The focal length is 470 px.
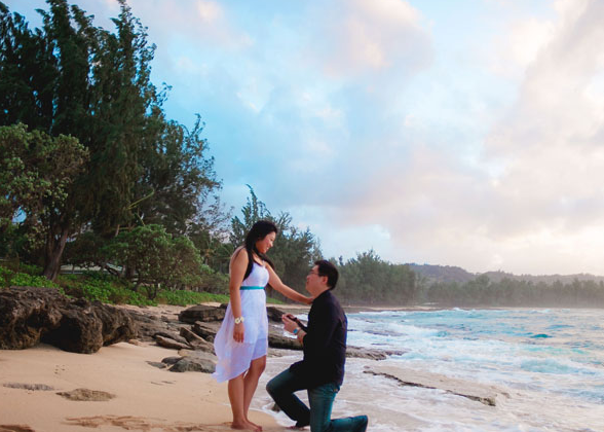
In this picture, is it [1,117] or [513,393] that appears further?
[1,117]

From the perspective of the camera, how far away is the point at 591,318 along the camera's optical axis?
35.3 metres

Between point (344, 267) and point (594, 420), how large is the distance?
2835 inches

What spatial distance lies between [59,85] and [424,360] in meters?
18.8

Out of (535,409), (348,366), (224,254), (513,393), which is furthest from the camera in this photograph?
(224,254)

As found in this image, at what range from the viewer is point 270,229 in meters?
4.32

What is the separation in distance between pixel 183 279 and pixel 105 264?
494 cm

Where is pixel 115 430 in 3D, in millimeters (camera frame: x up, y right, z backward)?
(-1579, -1359, -3441)

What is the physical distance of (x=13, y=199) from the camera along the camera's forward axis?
678 inches

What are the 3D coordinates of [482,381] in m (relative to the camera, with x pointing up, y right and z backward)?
(-3.16, 3.45, -8.53)

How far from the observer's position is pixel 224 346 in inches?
166

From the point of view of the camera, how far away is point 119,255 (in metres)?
22.4

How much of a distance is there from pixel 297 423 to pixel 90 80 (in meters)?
21.1

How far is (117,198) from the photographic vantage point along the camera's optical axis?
22067mm

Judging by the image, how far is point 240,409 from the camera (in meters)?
4.15

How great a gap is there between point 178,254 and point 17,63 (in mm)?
10585

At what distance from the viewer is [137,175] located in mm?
22840

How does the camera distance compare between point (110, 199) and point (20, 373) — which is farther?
point (110, 199)

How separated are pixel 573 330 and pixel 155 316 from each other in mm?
20139

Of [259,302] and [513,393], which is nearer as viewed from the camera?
[259,302]

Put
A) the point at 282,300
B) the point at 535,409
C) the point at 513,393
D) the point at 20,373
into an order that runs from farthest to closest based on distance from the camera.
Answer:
the point at 282,300
the point at 513,393
the point at 535,409
the point at 20,373

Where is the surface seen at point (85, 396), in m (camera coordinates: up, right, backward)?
(-1.70, -2.01, -4.44)

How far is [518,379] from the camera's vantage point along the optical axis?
8997 millimetres
